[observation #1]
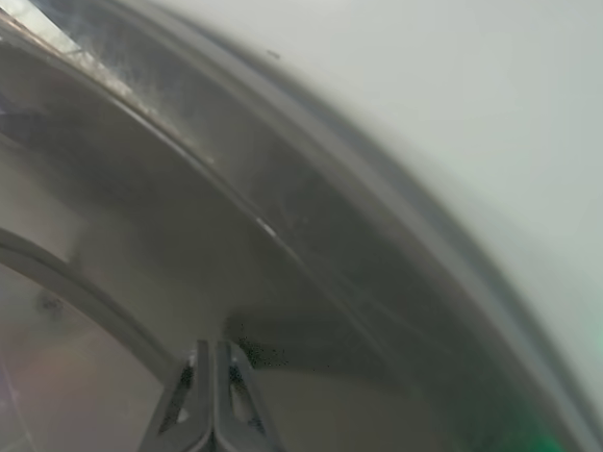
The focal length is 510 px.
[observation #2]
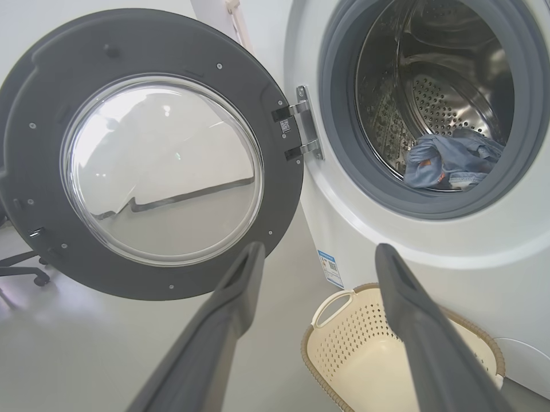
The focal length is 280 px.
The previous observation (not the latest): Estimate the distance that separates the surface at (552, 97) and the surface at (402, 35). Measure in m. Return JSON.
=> {"answer_m": 0.036}
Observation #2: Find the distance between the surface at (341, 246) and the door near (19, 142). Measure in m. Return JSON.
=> {"answer_m": 0.565}
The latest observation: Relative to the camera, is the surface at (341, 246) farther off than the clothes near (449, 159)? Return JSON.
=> {"answer": true}
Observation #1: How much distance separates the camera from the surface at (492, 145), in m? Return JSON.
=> {"answer_m": 0.136}
